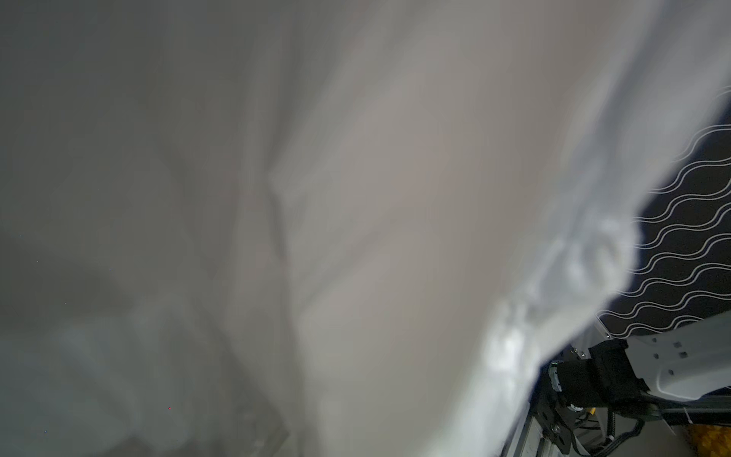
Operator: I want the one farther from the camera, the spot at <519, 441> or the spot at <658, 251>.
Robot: Of the two, the spot at <519, 441> and the spot at <658, 251>, the farther is the spot at <658, 251>.
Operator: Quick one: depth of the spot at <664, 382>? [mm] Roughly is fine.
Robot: The spot at <664, 382> appears at a camera distance of 331 millimeters.
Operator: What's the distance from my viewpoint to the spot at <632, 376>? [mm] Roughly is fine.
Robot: The spot at <632, 376> is at a depth of 356 millimeters.
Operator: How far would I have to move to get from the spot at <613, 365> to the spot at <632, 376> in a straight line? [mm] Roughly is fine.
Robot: distance from the spot at <613, 365> to the spot at <632, 376> is roughly 20 millimeters
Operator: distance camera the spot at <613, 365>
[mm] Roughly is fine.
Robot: The camera sees the spot at <613, 365> at a depth of 373 millimeters.
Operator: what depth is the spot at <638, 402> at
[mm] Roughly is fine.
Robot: The estimated depth of the spot at <638, 402> from the camera is 347 millimeters.
